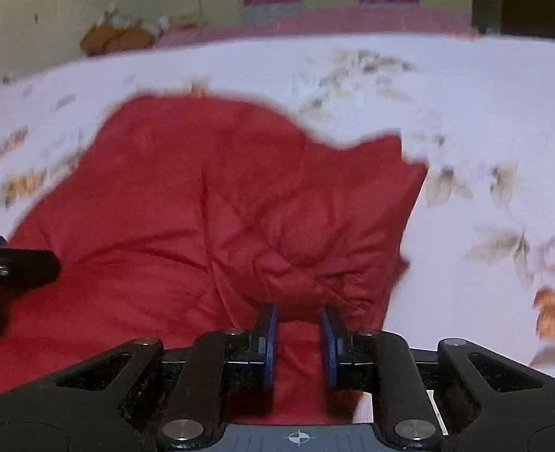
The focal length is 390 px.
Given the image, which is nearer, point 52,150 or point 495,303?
point 495,303

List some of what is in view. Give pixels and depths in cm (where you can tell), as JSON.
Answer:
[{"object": "jacket", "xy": [220, 198]}, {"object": "bed", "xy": [538, 129], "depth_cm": 32.6}]

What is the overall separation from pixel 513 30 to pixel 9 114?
3190 mm

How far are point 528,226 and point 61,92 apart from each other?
28.35 inches

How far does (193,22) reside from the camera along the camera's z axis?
2294 mm

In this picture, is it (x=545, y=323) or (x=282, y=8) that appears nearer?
(x=545, y=323)

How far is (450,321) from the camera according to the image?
18.5 centimetres

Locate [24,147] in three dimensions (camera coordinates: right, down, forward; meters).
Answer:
(-0.352, -0.105, 0.457)

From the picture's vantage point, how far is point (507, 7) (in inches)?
88.99

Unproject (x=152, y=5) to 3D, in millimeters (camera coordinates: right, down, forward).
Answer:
(-833, -1428, 2198)

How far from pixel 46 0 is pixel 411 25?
1.666 meters

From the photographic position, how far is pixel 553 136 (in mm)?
315

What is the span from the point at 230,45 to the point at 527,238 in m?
0.586

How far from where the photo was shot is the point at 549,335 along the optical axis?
0.166 meters

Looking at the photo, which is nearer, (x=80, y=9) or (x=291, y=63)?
(x=291, y=63)

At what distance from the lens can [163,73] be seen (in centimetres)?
56.8

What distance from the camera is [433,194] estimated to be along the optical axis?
27.2cm

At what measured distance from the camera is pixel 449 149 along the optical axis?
31.5 centimetres
